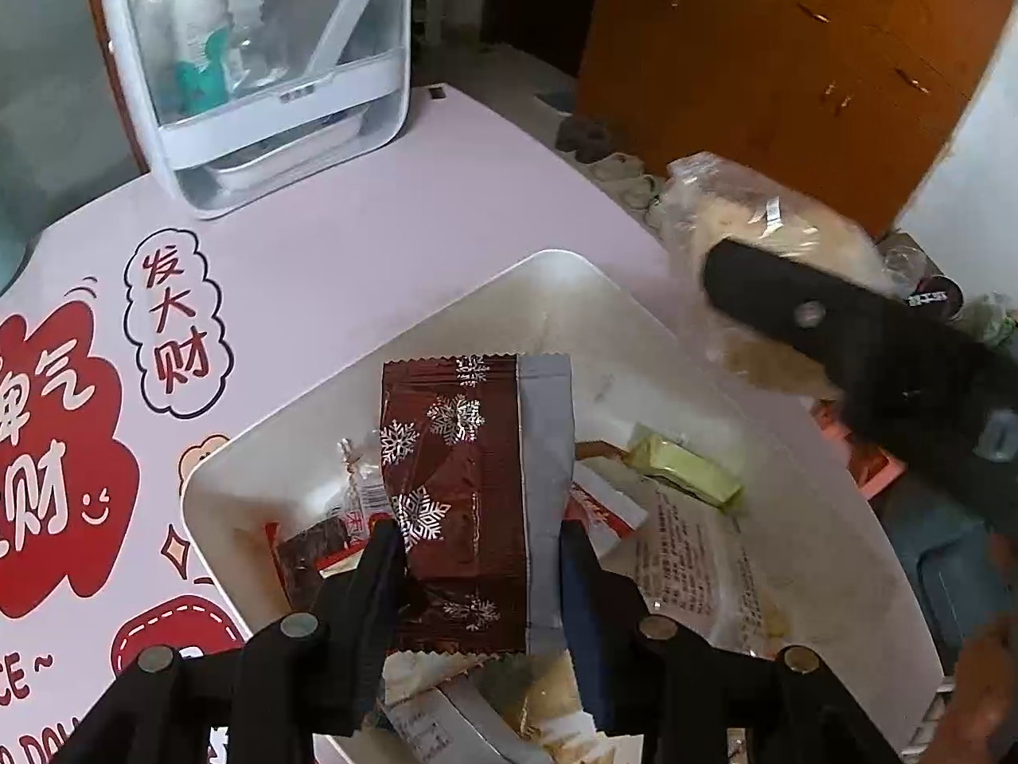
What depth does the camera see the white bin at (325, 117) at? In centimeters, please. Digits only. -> 36.7
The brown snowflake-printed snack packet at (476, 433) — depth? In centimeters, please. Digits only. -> 12.2
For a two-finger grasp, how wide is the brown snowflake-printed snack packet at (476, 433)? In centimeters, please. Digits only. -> 4.1
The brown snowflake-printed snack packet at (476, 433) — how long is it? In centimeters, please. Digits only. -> 7.6
